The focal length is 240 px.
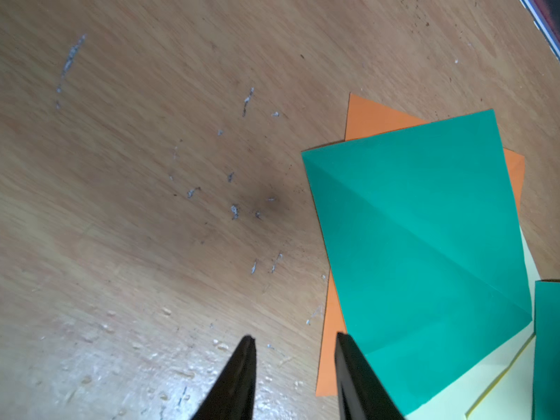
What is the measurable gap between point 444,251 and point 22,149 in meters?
0.267

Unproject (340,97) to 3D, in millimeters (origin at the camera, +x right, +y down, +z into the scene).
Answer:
(42, -72, 161)

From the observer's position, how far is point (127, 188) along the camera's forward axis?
0.416 ft

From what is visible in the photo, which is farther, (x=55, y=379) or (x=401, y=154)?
(x=401, y=154)

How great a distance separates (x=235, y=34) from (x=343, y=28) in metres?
0.076

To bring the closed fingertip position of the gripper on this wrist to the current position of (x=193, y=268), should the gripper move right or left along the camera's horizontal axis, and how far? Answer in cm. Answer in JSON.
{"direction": "left", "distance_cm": 5.3}

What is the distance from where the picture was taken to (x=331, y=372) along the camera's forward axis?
6.08 inches

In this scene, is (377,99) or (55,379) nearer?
(55,379)

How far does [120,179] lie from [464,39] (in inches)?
10.97

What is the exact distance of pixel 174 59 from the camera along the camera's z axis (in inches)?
5.27

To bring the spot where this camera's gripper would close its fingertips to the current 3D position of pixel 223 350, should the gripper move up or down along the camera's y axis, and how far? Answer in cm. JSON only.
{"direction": "down", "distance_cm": 2.5}

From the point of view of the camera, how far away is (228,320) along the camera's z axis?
0.453 feet

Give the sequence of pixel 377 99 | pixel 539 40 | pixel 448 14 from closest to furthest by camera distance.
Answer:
pixel 377 99, pixel 448 14, pixel 539 40

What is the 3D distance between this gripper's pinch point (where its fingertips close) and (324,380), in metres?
0.083

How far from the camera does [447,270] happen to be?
18.3cm

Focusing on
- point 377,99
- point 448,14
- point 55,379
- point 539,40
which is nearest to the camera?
point 55,379

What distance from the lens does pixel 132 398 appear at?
4.91 inches

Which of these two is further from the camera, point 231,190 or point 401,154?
point 401,154

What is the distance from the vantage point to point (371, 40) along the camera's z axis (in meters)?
0.169

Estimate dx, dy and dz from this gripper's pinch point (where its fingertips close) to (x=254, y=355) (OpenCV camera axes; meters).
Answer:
(-0.016, 0.010, 0.011)

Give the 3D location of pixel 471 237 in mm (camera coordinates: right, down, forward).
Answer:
(163, 22, 191)

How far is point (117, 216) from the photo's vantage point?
12.5cm

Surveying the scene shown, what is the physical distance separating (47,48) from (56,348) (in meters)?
0.134

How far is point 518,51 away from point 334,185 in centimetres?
23.8

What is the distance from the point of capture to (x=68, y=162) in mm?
120

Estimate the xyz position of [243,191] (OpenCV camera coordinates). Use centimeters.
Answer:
(-2.1, -1.0, 14.2)

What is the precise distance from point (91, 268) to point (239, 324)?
80 millimetres
